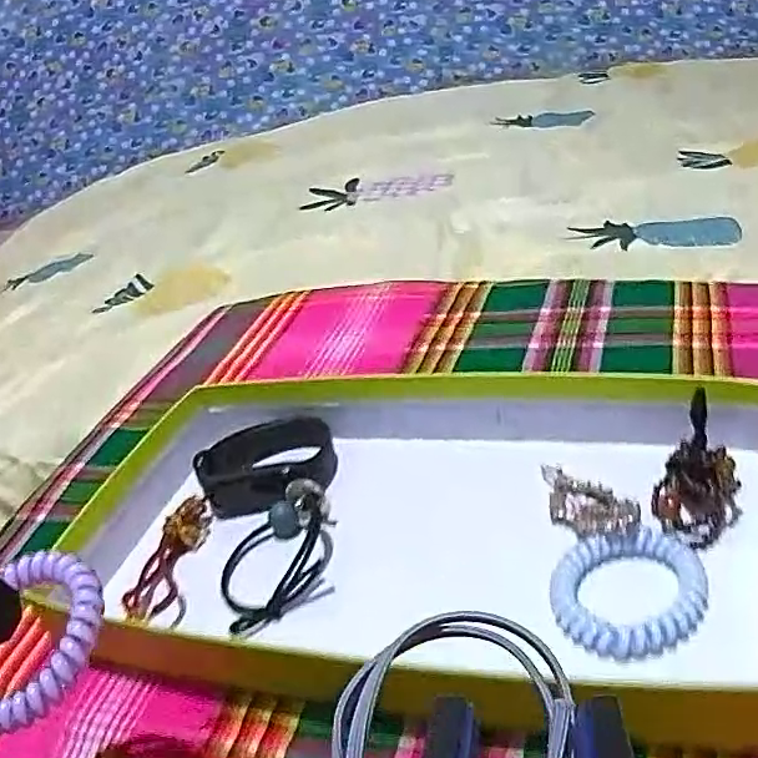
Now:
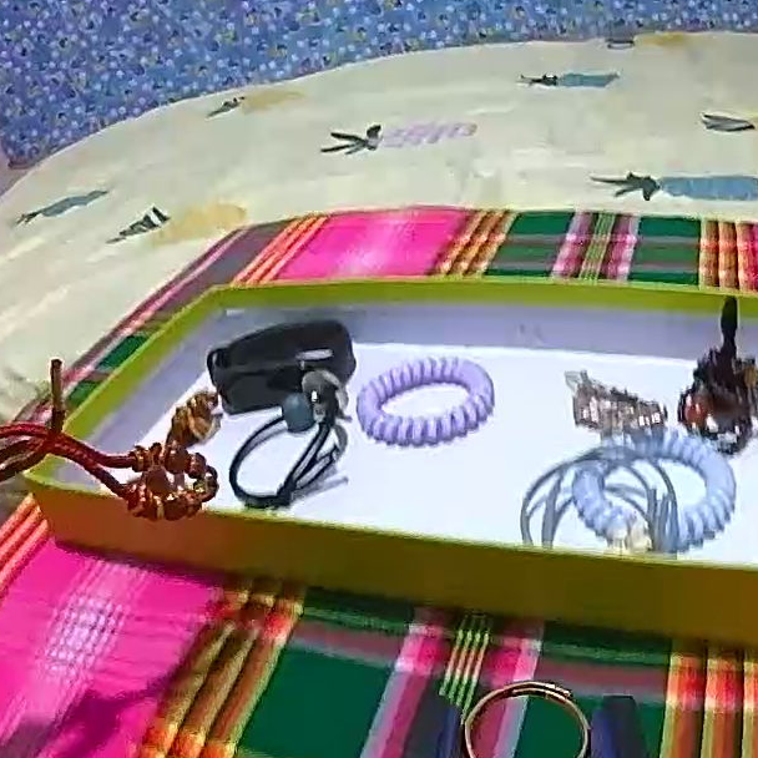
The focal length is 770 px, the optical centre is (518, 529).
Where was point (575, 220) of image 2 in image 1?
[549, 290]
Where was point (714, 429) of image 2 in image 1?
[688, 522]
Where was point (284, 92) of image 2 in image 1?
[262, 146]
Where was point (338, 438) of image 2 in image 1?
[324, 546]
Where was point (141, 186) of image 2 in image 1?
[125, 249]
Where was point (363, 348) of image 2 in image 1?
[345, 444]
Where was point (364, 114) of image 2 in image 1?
[342, 166]
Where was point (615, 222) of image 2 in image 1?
[589, 291]
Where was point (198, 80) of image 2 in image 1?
[176, 135]
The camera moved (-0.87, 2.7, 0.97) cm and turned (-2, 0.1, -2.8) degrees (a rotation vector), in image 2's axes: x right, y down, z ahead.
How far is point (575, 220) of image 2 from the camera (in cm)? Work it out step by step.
Match in image 1: (549, 290)
Lens distortion: too large to triangulate
Depth by eye ≈ 43.3 cm
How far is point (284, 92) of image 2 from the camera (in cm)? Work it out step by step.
Match in image 1: (262, 146)
Lens distortion: too large to triangulate
Depth by eye ≈ 114.8 cm
